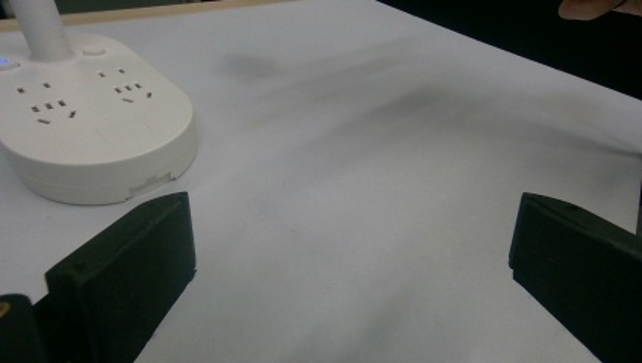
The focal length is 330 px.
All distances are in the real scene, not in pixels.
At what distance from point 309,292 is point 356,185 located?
8.9 centimetres

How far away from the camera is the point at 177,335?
138mm

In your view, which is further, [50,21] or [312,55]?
[312,55]

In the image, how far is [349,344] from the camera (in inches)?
5.80

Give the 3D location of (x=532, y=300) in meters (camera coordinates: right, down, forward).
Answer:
(0.116, 0.065, 0.180)

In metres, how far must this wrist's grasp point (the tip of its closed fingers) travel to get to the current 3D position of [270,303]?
0.074

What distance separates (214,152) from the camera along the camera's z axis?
0.228 metres

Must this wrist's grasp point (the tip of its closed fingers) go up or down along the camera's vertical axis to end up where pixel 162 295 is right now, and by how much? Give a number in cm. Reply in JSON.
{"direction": "down", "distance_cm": 1.8}

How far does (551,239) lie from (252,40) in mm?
380

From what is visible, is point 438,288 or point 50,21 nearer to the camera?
point 438,288

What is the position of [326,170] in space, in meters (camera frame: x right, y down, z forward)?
(0.004, -0.008, 0.234)

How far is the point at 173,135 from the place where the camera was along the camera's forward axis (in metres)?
0.187

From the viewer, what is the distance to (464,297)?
17.5cm

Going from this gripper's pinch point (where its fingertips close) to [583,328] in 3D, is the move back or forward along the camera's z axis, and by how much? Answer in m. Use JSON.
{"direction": "back", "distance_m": 0.047}

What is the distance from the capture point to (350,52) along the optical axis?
15.76 inches

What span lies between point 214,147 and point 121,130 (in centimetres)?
6.1

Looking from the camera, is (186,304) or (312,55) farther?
(312,55)

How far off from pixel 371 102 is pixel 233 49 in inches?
6.38

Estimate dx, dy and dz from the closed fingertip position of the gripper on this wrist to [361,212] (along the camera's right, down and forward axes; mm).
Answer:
(16, 12, 95)

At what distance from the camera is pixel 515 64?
469mm

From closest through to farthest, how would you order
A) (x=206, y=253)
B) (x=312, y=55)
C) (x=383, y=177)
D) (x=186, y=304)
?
(x=186, y=304)
(x=206, y=253)
(x=383, y=177)
(x=312, y=55)

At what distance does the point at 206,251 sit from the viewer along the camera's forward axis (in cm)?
17.0

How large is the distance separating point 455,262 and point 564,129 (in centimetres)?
25.6

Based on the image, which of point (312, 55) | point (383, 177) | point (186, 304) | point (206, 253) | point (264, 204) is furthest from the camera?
point (312, 55)

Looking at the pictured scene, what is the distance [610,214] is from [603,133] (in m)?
0.150

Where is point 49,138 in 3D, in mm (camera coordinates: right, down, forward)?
(-141, -23, 169)

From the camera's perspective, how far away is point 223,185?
8.14 inches
